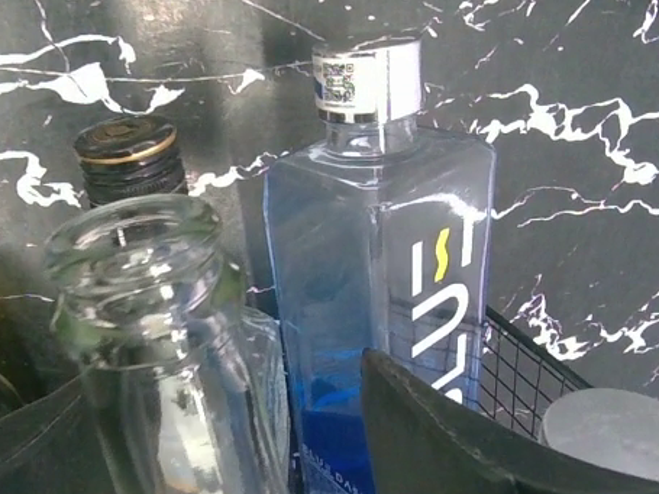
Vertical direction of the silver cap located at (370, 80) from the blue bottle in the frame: up
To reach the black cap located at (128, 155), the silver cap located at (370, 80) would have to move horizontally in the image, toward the left.
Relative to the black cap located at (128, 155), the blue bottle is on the right in the image.
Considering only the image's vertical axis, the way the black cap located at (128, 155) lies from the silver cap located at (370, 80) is down.
